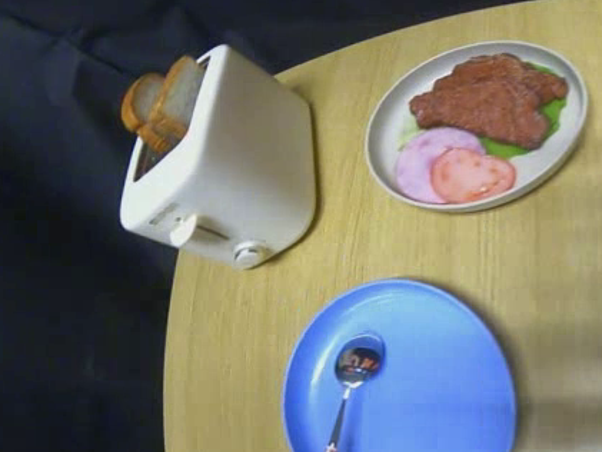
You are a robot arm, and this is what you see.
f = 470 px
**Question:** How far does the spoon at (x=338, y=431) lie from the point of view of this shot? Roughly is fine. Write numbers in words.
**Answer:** Fourteen inches.

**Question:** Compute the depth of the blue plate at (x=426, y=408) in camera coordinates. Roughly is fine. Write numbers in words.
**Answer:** Twelve inches.

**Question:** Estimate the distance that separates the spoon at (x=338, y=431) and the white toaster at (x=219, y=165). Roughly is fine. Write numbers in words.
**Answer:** Ten inches.

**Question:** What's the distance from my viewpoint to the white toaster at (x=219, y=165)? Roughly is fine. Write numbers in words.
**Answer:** Fifteen inches.

